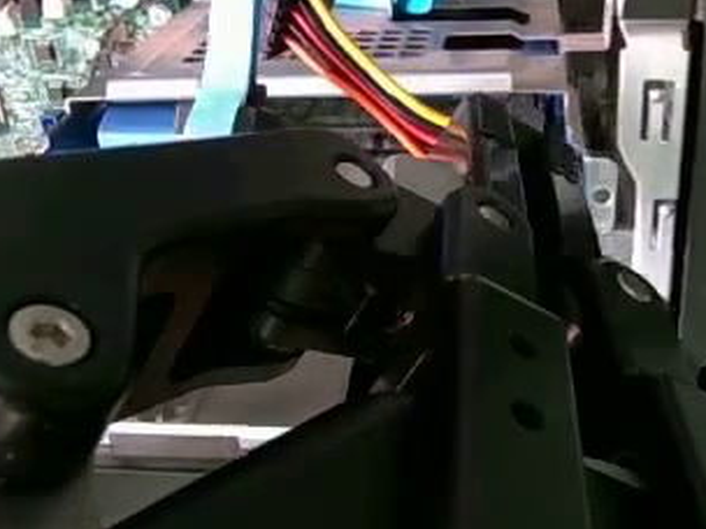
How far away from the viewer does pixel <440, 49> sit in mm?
213
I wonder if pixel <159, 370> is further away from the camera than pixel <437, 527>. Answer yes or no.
Yes
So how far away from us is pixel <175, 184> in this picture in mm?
96
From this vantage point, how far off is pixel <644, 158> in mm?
171
